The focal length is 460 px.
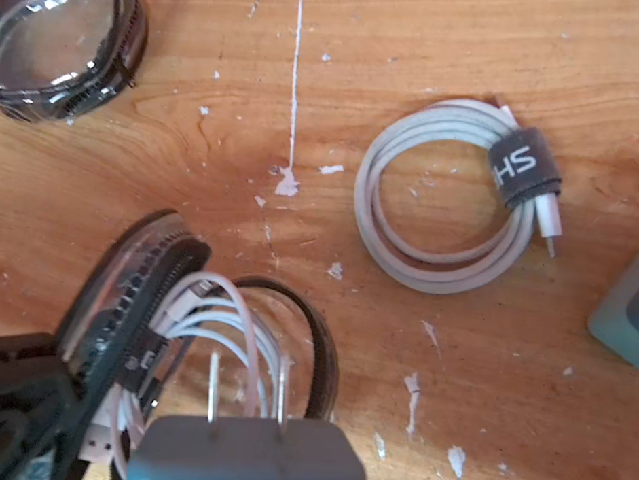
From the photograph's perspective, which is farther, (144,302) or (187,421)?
(144,302)

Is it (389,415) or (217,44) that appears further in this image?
(217,44)

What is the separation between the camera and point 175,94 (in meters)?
0.232

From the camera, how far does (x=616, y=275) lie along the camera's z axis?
0.613 ft

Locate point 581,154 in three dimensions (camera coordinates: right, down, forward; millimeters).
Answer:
(99, -30, 200)

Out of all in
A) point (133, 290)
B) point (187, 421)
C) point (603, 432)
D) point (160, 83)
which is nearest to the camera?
point (187, 421)

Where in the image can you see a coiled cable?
[229, 309]

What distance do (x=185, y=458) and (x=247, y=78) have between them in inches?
7.58

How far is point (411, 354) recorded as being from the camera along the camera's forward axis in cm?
18.7

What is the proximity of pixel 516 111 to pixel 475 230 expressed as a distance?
5.0 centimetres

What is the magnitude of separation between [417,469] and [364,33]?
17.9 cm

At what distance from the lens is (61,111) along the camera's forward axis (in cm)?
22.2

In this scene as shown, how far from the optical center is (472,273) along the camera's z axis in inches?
7.11

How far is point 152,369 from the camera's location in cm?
13.2

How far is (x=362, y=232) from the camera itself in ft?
0.642

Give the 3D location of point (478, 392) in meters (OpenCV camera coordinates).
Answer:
(0.058, 0.054, 0.181)

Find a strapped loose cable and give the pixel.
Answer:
(448, 196)

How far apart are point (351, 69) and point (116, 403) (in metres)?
0.170

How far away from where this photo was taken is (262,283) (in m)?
0.199
